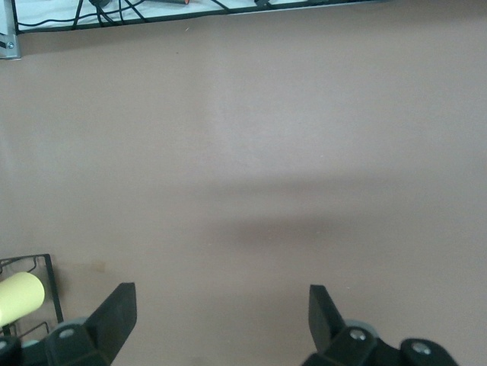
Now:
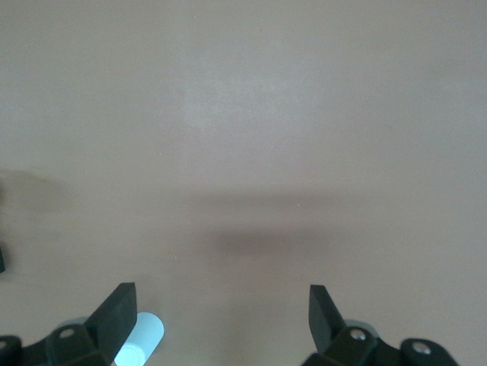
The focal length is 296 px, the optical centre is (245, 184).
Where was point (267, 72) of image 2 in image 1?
[309, 162]
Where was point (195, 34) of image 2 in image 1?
[238, 132]
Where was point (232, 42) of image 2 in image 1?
[273, 136]
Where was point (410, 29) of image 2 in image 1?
[452, 110]
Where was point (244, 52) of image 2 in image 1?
[285, 145]
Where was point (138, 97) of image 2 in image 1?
[187, 193]
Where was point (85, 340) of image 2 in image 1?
on the gripper
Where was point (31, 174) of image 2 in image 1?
[92, 266]
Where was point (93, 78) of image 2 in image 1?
[145, 178]
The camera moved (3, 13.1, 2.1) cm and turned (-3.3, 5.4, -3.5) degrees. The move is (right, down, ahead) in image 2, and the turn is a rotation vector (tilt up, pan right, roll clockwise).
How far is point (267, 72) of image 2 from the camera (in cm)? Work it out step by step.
In image 1: (309, 162)
Lens distortion: small
With the camera's turn undone = (309, 162) rotated by (3.3, -5.4, 3.5) degrees = (282, 148)
Parallax in y = 148 - 72 = 76 px
Pixels from centre = 148 - 184 = -36 px
Depth = (focal length * move down - pixels from centre * move ahead) / parallax = (296 * 13.1 - (-36) * 2.1) / 76 = (3877.6 - (-75.6)) / 76 = 3953.2 / 76 = 52.0 cm
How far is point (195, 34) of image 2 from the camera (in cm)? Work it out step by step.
In image 1: (238, 132)
Lens distortion: small
With the camera's turn undone = (238, 132) rotated by (3.3, -5.4, 3.5) degrees = (213, 113)
Parallax in y = 113 - 34 = 79 px
Pixels from centre = 113 - 184 = -71 px
Depth = (focal length * move down - pixels from centre * move ahead) / parallax = (296 * 13.1 - (-71) * 2.1) / 79 = (3877.6 - (-149.1)) / 79 = 4026.7 / 79 = 51.0 cm
